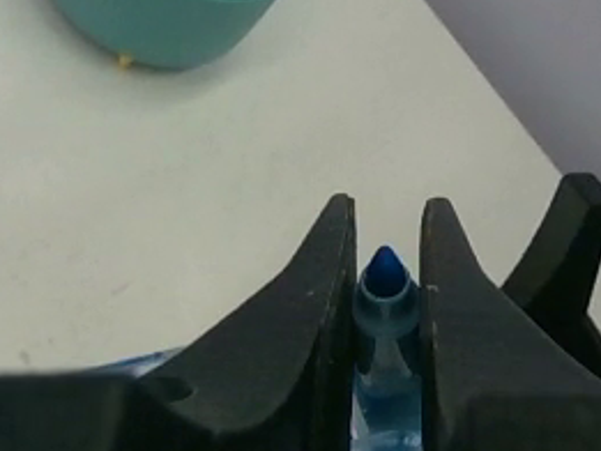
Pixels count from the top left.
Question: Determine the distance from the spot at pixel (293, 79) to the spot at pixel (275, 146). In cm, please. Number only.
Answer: 6.6

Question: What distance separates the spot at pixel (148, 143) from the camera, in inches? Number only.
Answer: 22.6

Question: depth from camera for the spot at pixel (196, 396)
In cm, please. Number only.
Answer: 7.9

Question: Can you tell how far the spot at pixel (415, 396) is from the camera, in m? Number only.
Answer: 0.136

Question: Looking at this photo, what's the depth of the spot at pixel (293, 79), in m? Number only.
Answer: 0.659

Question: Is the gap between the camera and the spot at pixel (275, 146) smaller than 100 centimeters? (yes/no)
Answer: Yes.

